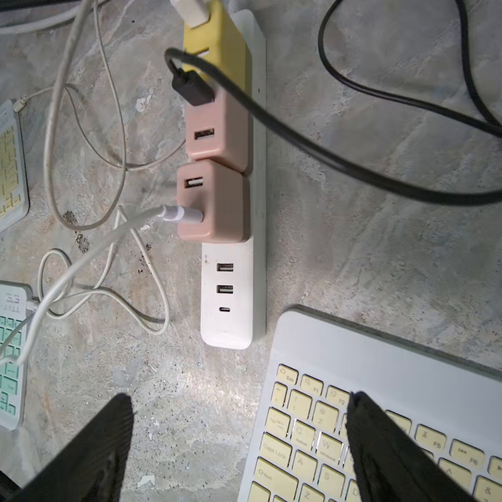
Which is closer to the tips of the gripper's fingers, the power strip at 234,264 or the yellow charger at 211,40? the power strip
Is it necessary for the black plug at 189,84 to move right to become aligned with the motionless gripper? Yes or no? yes
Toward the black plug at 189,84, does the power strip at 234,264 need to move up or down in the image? up
